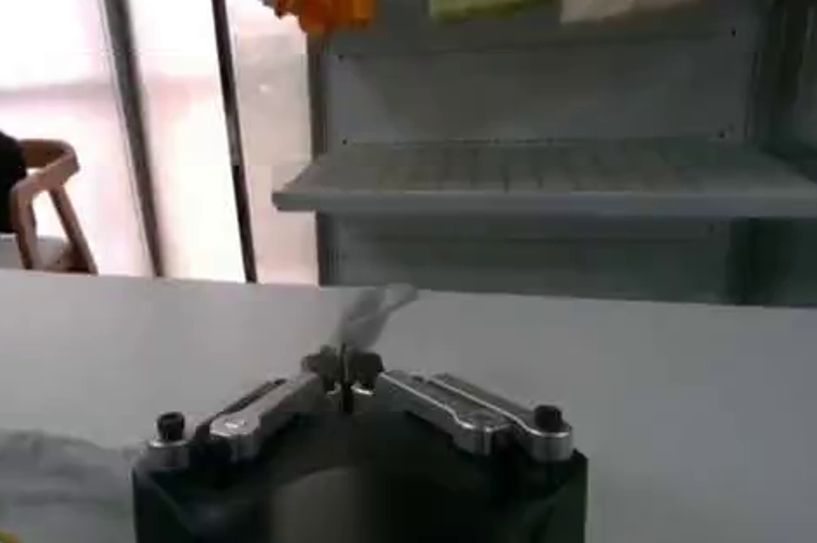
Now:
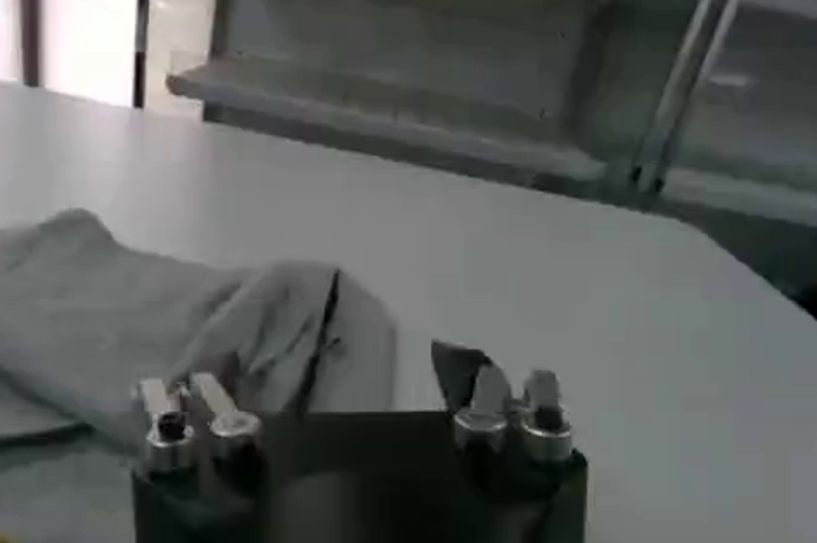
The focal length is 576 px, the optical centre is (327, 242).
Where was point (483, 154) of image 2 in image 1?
[669, 212]
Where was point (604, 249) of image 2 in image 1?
out of view
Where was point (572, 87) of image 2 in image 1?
[757, 96]
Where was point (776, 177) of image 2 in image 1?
out of view
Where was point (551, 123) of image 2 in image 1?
[739, 146]
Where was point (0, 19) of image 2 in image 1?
[113, 158]
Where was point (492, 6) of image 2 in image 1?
[628, 26]
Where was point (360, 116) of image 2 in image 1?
[499, 196]
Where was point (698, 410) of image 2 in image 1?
out of view
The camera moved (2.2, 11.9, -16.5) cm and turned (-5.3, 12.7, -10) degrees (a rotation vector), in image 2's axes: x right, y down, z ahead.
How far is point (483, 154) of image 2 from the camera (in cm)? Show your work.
Match in image 1: (669, 212)
Lens distortion: small
With the camera's turn undone = (669, 212) rotated by (5.3, -12.7, 10) degrees = (520, 208)
Disparity in y = 208 - 154 = 54 px
Pixels from centre = 208 - 242 = -34 px
Depth = (focal length * move down - pixels from centre * move ahead) / disparity = (576 * 11.9 - (-34) * (-16.5)) / 54 = (6854.4 - 561) / 54 = 6293.4 / 54 = 116.5 cm
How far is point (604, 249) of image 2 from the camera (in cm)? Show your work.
Match in image 1: out of view, so can't triangulate
Depth ≈ 50.8 cm
